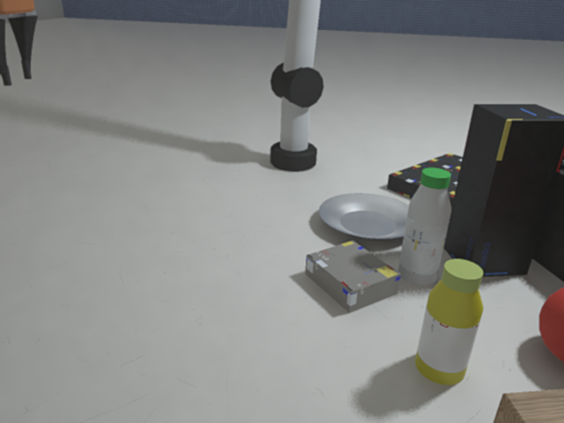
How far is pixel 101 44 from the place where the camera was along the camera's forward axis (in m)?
2.39

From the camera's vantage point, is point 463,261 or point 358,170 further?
point 358,170

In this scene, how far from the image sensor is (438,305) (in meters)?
0.38

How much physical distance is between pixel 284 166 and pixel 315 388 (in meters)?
0.51

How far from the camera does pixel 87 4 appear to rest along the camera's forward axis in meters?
3.79

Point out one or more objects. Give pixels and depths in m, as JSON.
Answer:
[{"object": "bottle", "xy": [426, 228], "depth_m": 0.506}, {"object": "box", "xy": [505, 186], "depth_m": 0.503}]

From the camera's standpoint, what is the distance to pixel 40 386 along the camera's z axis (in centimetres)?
38.9

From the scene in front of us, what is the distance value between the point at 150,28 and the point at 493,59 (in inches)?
88.76

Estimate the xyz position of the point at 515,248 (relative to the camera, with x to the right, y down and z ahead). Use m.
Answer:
(0.275, 0.043, 0.543)

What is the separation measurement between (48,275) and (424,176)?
0.44 m

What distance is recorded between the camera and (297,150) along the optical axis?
0.85 metres

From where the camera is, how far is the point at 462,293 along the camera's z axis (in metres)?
0.37

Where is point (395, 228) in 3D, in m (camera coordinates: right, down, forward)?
(0.161, 0.024, 0.654)

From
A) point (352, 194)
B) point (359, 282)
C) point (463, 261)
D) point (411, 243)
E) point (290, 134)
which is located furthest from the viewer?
point (290, 134)

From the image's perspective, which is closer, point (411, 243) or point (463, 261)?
point (463, 261)

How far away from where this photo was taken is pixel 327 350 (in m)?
0.44

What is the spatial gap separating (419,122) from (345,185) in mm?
491

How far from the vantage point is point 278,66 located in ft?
2.70
